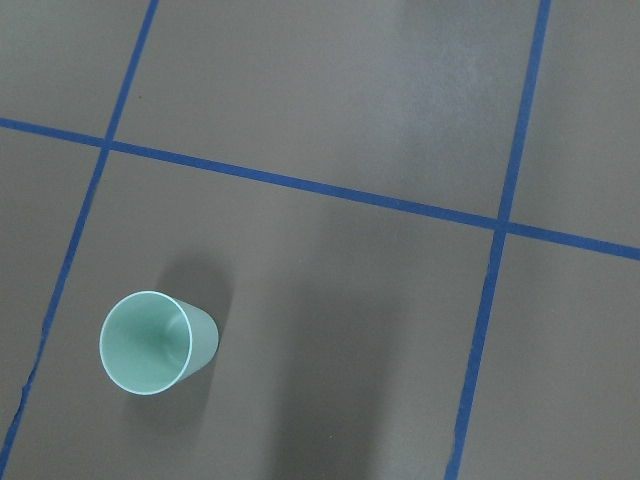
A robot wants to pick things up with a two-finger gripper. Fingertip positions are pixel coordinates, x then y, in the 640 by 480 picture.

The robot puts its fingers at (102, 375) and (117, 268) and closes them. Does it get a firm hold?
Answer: No

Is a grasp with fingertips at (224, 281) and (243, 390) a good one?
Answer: No

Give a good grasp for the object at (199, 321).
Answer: [[162, 286], [164, 396]]

